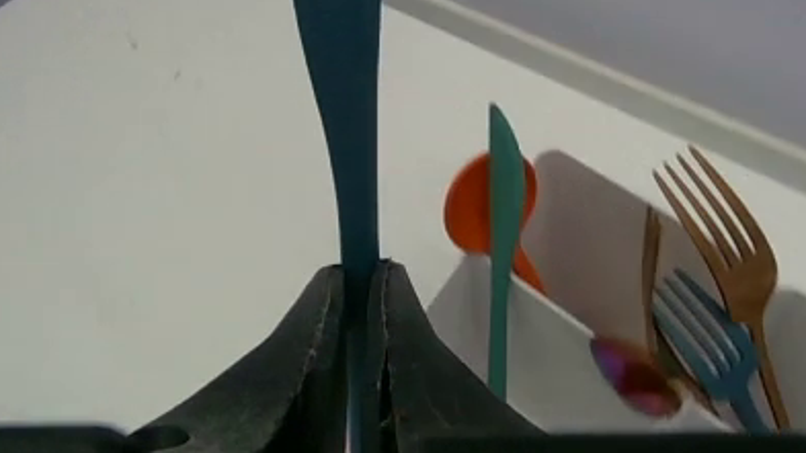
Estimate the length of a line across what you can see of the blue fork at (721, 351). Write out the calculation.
Actual size ≈ 2.3 cm
Endpoints: (693, 374), (748, 330)
Size in the image = √((748 − 693)² + (374 − 330)²) = 70 px
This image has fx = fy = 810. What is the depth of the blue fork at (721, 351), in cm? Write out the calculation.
Distance = focal length × actual size ÷ size in the image = 810 × 2.3 ÷ 70 = 26.6 cm
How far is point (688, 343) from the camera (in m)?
0.263
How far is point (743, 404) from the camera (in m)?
0.270
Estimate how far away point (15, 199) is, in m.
0.508
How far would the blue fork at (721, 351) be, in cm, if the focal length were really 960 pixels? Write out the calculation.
Distance = focal length × actual size ÷ size in the image = 960 × 2.3 ÷ 70 = 31.5 cm
